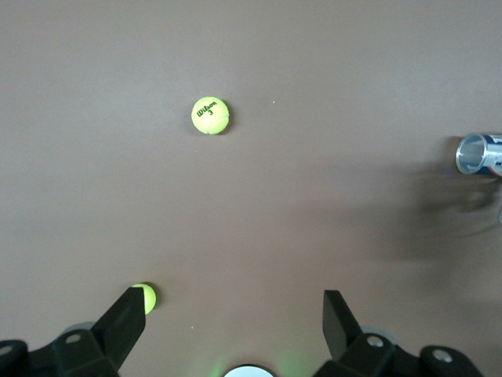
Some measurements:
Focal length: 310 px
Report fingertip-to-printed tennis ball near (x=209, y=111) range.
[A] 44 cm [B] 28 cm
A

